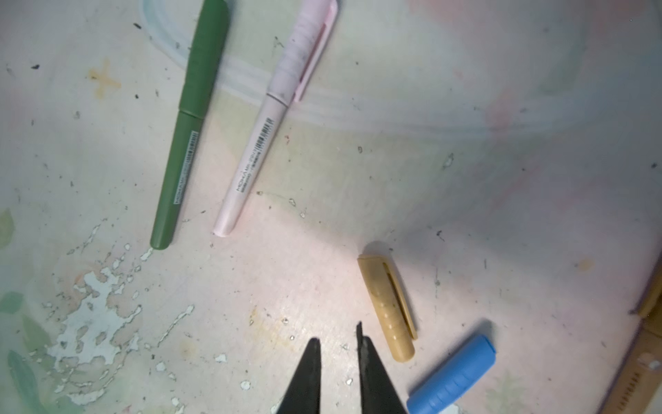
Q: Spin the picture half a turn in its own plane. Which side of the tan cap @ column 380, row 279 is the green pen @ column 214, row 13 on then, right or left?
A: right
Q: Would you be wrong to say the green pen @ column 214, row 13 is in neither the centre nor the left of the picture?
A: yes
